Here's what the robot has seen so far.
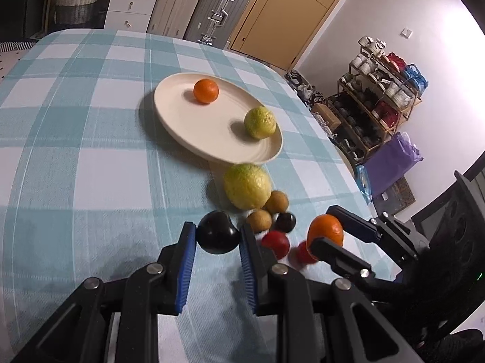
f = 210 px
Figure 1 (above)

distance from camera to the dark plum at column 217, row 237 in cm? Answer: 11.9 centimeters
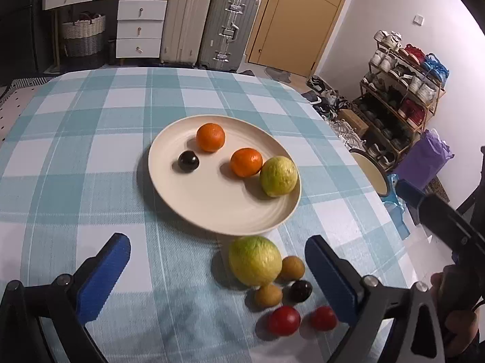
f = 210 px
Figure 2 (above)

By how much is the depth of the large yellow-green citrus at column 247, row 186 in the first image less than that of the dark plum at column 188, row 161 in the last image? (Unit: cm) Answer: 5.9 centimeters
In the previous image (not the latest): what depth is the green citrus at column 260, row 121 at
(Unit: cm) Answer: 32.5 centimeters
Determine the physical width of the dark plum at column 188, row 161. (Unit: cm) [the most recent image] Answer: 2.9 centimeters
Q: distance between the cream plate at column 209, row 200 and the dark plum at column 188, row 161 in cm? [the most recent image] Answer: 6.1 centimeters
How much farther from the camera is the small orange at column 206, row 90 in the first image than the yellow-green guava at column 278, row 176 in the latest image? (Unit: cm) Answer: 6.7 centimeters
